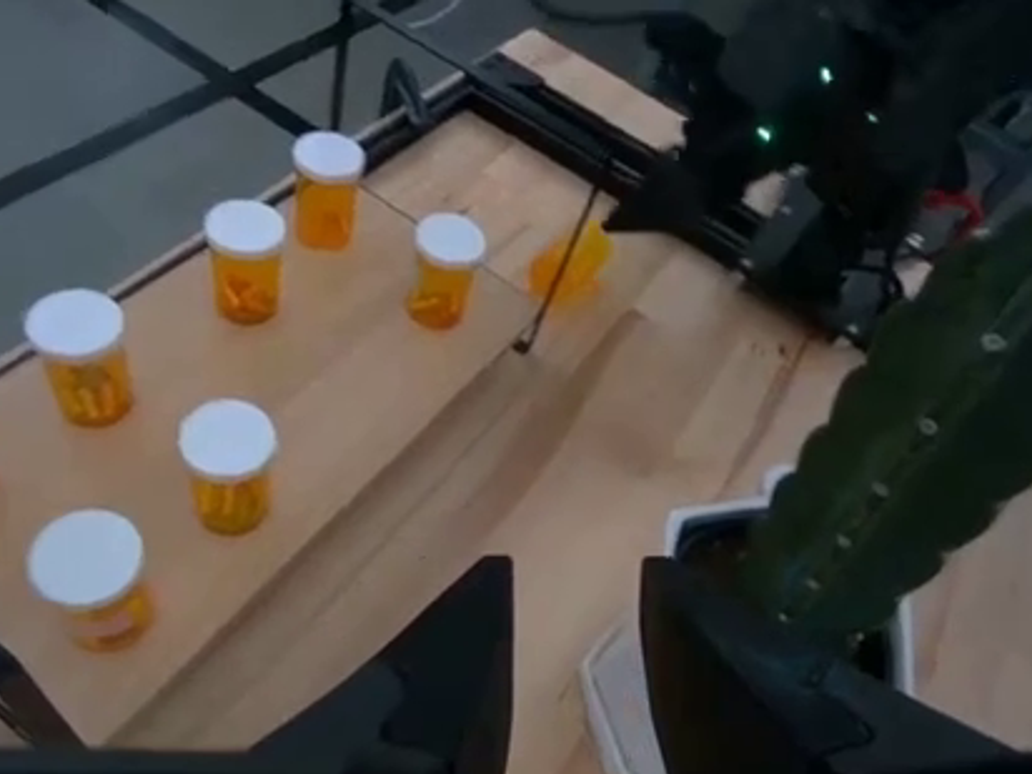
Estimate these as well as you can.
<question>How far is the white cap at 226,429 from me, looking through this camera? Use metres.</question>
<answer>0.393 m.</answer>
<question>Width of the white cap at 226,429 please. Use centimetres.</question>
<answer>4.2 cm.</answer>
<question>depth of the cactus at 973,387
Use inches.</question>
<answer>9.4 in.</answer>
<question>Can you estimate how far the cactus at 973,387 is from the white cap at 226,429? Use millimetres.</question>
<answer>315 mm.</answer>
